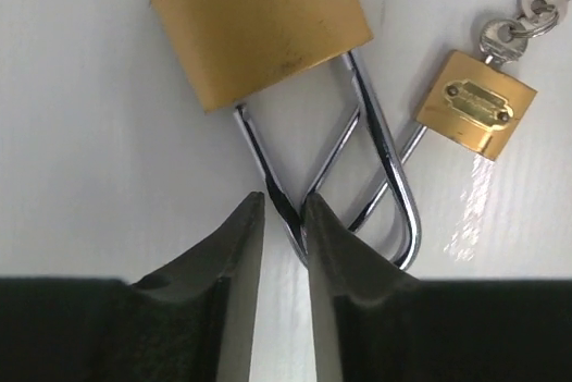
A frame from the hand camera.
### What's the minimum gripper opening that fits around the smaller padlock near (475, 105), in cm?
I'd put it at 2.8 centimetres.

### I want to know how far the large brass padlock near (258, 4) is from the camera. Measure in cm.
Roughly 11.6 centimetres.

